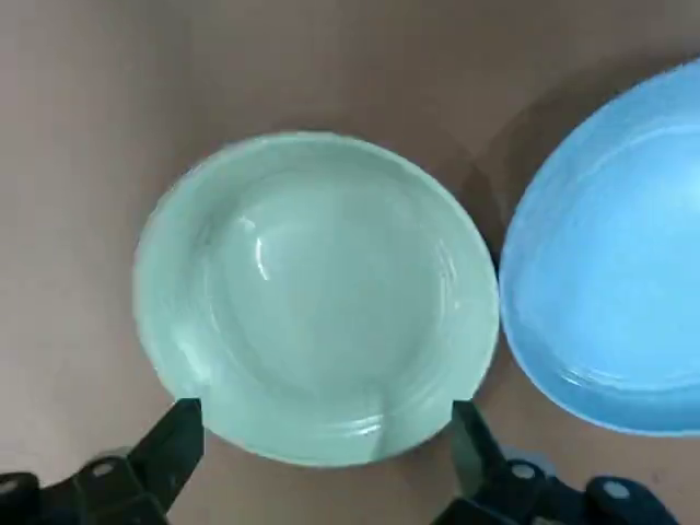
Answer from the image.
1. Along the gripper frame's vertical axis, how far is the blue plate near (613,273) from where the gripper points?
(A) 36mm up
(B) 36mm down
(A)
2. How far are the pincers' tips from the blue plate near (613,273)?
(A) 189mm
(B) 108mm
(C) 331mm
(A)
